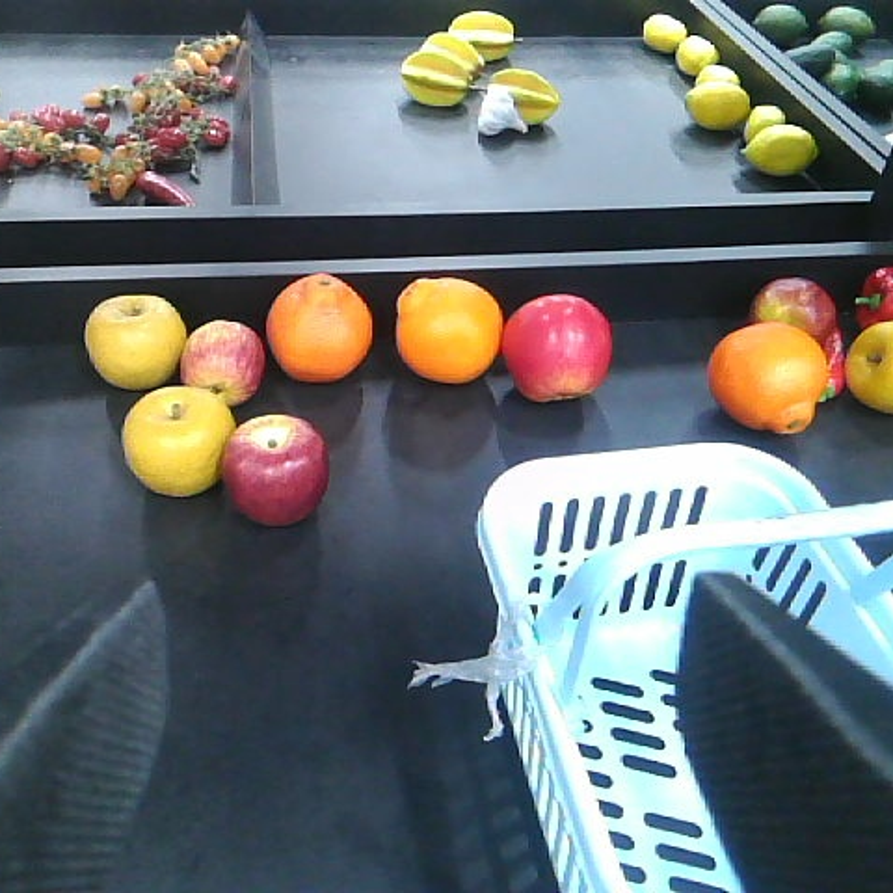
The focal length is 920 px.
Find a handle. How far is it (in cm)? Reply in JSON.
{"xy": [719, 544], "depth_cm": 36.7}
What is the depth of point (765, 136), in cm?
115.0
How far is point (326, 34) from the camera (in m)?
1.470
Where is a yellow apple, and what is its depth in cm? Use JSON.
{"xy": [136, 333], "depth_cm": 74.8}
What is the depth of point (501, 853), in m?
0.507
